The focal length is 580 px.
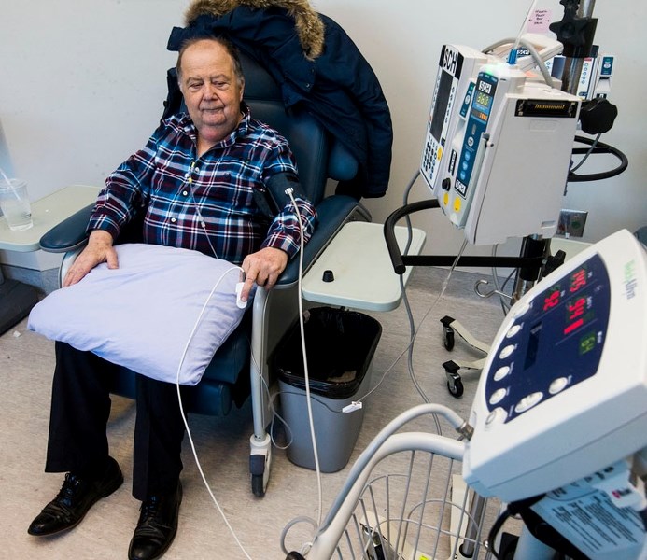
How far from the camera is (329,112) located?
1825 mm

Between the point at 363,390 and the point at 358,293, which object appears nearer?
the point at 358,293

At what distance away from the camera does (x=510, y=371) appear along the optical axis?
0.69 metres

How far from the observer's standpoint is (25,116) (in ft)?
7.70

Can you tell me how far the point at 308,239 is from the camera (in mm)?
1544

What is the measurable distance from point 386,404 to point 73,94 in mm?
1716

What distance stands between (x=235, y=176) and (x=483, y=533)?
119 cm

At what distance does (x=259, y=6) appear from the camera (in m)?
1.81

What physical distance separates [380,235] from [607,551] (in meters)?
1.09

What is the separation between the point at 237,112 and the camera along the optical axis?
5.69 ft

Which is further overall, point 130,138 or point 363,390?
point 130,138

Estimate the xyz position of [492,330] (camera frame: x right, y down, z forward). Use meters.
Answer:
(0.68, 0.21, 2.33)

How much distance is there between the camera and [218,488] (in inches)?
65.3

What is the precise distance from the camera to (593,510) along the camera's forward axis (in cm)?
59

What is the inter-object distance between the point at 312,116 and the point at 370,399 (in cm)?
97

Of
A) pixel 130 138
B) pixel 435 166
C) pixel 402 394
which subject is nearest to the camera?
pixel 435 166

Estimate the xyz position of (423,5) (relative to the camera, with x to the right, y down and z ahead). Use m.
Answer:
(0.34, -0.94, 1.98)

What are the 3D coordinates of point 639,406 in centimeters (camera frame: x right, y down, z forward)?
(27, 11, 50)

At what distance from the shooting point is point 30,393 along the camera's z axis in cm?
199

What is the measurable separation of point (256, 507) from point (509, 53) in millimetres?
1301

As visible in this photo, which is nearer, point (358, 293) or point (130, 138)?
point (358, 293)

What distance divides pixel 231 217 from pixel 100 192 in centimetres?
42

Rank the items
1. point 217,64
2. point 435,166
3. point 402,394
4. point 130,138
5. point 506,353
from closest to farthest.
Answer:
point 506,353 → point 435,166 → point 217,64 → point 402,394 → point 130,138
